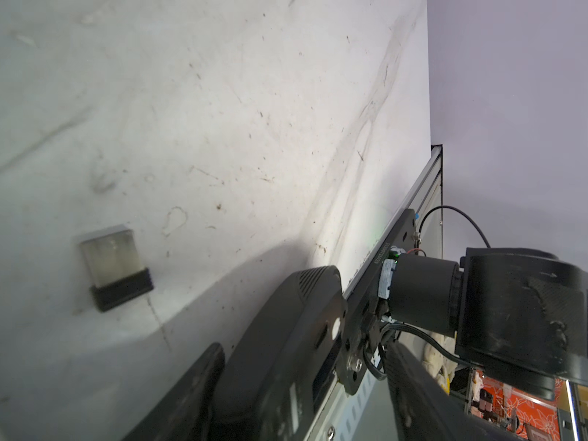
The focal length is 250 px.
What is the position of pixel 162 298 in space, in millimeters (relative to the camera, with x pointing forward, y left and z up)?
(91, 46, -26)

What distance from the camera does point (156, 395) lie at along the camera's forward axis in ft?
0.301

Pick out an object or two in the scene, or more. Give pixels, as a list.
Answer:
- mouse (296, 305)

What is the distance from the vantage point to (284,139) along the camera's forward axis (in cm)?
12.9

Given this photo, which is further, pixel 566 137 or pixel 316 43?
pixel 566 137

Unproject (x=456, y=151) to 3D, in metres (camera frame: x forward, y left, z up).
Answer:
(0.432, -0.299, 0.118)

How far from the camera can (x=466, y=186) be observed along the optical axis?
454 mm

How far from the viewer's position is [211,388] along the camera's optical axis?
0.082 metres

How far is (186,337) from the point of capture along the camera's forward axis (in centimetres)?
9.8

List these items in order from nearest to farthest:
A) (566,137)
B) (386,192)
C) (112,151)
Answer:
(112,151)
(386,192)
(566,137)

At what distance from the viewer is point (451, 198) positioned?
1.578 feet

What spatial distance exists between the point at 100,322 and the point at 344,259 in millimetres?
148

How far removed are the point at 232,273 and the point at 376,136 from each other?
17.5 centimetres

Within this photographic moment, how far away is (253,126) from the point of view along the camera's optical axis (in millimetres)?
114

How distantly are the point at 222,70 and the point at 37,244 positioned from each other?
79 millimetres

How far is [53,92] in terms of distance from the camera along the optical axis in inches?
2.61

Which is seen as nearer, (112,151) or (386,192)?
(112,151)

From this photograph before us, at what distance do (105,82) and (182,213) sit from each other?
0.137ft
